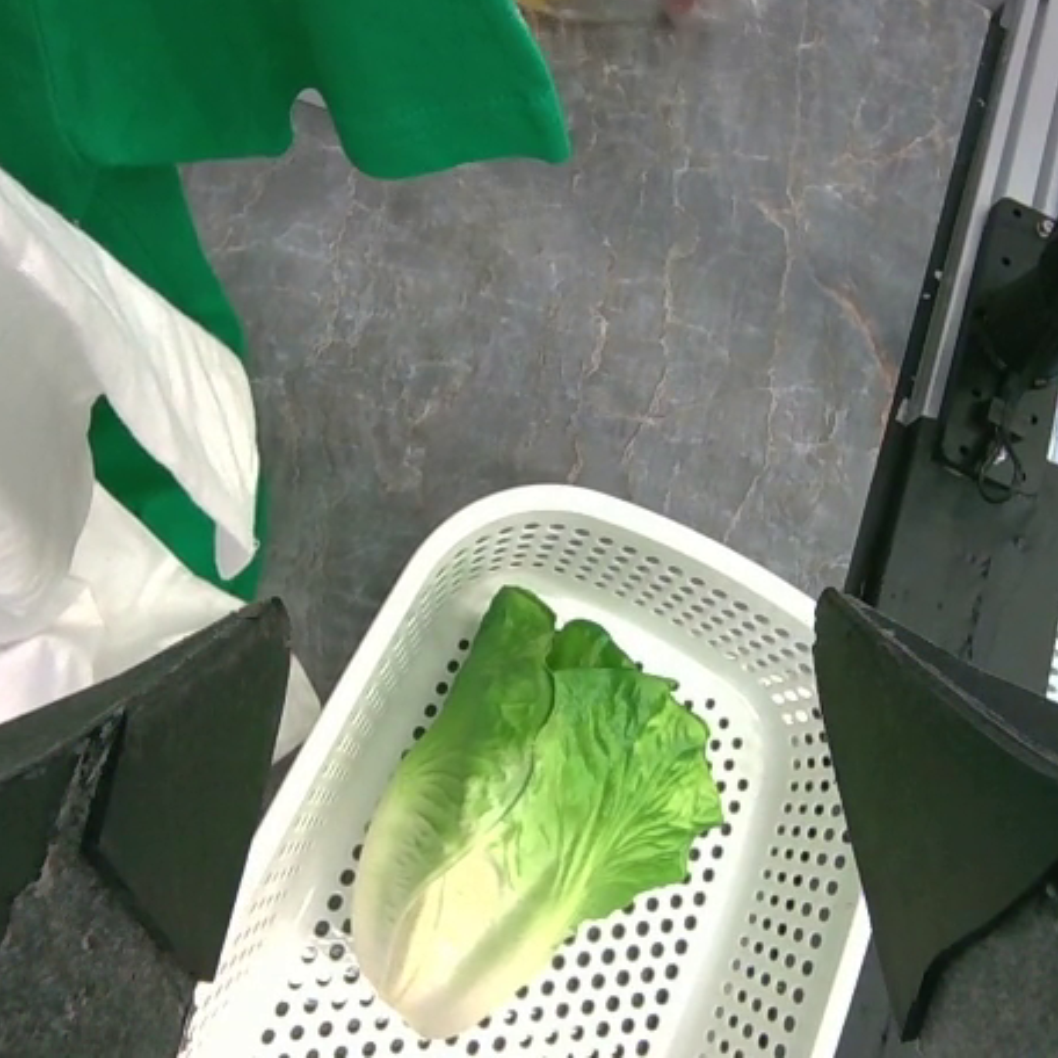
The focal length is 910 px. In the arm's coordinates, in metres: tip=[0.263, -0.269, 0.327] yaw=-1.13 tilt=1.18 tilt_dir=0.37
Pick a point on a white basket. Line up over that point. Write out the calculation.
White basket: pixel (734, 959)
Going straight down, the gripper lands at: (456, 714)
Gap right in the image ≈ 0.139 m
Gap up in the image ≈ -0.109 m
Image right, in the arm's axes = (cos(yaw), sin(yaw)) = (cos(-1.13), sin(-1.13)) = (0.427, -0.904)
Image up, in the arm's axes = (-sin(yaw), cos(yaw)) = (0.904, 0.427)
Move = gap right * image right + gap up * image up = 0.139 * (0.427, -0.904) + (-0.109) * (0.904, 0.427) = (-0.039, -0.172) m
Target = tip + move = (0.263, -0.269) + (-0.039, -0.172) = (0.224, -0.441) m
Distance to move = sqrt((-0.039)^2 + (-0.172)^2) = 0.176 m
Lined up before moving (within 0.02 m)? 0.176 >= 0.02, so no
